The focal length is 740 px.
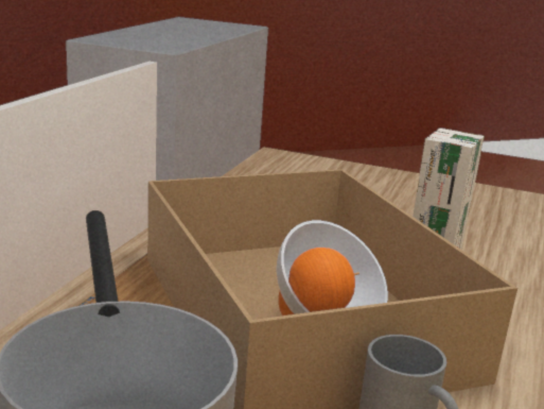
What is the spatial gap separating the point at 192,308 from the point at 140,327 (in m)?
0.15

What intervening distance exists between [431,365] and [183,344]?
242 mm

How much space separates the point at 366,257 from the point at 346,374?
16.6 centimetres

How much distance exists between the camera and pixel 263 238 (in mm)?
1112

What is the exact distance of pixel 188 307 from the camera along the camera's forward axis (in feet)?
2.85

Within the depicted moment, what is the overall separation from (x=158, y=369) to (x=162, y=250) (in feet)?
0.88

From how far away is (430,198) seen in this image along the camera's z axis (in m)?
1.06

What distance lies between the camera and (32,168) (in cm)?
130.2

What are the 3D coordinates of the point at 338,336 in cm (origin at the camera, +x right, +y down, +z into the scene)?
(6.5, 12.8, 71.6)

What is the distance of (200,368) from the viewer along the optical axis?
693 millimetres

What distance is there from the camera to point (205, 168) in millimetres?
2811

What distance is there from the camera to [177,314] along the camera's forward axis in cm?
69.3

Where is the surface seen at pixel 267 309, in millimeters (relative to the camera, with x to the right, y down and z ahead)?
(-5, 134, 939)

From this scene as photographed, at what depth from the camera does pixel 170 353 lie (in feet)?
2.33

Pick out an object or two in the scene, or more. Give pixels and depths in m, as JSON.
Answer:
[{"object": "mug", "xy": [404, 397], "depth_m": 0.674}, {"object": "pot", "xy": [116, 390], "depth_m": 0.727}, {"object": "box", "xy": [448, 183], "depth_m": 1.041}]
